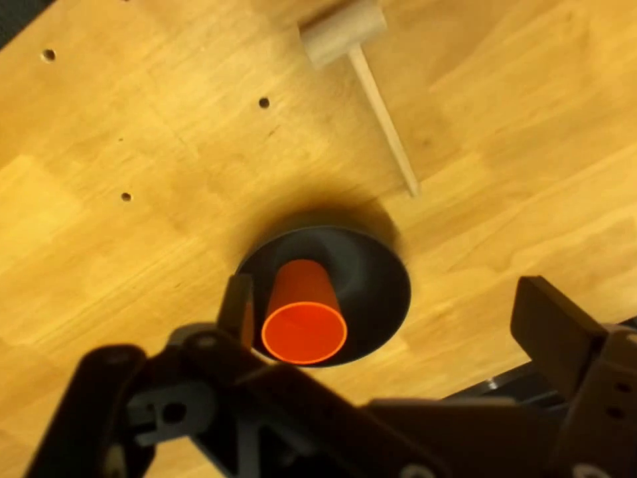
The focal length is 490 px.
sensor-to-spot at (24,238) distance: 47 cm.
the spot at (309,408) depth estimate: 9 cm.
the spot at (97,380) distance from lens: 10 cm.
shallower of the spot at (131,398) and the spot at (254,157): The spot at (131,398).
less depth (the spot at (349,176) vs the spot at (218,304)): The spot at (349,176).
